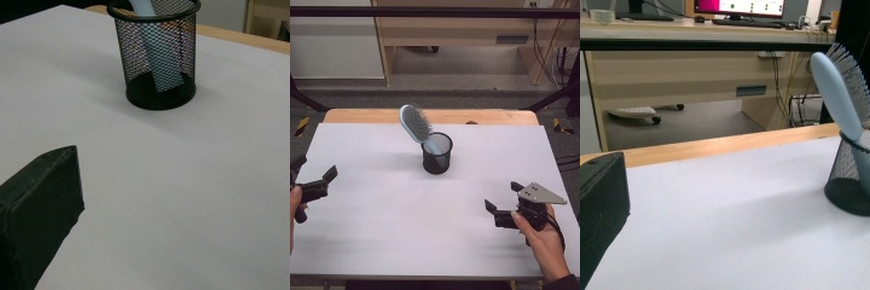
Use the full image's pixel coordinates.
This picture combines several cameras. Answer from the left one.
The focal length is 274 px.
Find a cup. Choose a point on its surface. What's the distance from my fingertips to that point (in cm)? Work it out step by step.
Where the fingertips would meet: pixel (200, 155), depth ≈ 11.2 cm
Cup: pixel (160, 58), depth ≈ 26.0 cm
Ahead = object depth - fingertip depth = 26.0 - 11.2 = 14.8 cm
Right of the fingertips ≈ -2.7 cm
Down from the fingertips ≈ -8.3 cm
Total distance = √(ahead² + right² + down²) = √(14.8² + (-2.7)² + (-8.3)²) = 17.2 cm
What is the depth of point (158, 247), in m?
0.179
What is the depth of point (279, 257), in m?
0.171
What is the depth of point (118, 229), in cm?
19.1
